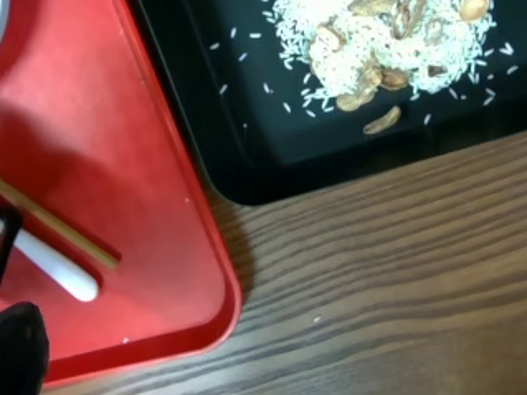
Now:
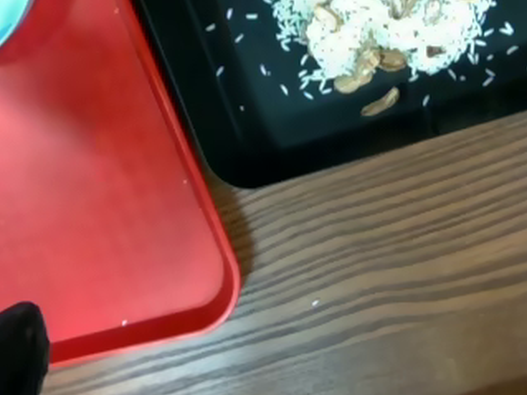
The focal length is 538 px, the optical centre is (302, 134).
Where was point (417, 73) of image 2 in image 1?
[418, 92]
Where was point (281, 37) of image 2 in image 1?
[284, 56]
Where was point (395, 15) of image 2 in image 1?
[397, 35]
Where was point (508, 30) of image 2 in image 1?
[508, 50]
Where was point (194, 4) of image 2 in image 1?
[198, 23]
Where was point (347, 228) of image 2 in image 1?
[349, 245]
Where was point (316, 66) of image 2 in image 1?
[319, 85]
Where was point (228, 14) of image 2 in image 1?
[232, 33]
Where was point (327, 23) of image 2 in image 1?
[330, 43]
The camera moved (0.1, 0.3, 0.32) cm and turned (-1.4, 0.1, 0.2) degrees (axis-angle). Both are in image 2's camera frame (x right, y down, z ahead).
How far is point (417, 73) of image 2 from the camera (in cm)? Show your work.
Same point in image 1: (418, 92)
Lens distortion: small
With the camera's turn undone = (418, 92) rotated by (1.4, -0.1, -0.2) degrees = (417, 78)
Parallax in y = 78 − 73 = 5 px, too small to triangulate
Depth ≈ 31.1 cm
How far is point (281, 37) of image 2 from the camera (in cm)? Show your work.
Same point in image 1: (284, 56)
Lens distortion: small
With the camera's turn undone = (284, 56) rotated by (1.4, -0.1, -0.2) degrees = (283, 43)
Parallax in y = 43 − 37 = 6 px, too small to triangulate
Depth ≈ 31.9 cm
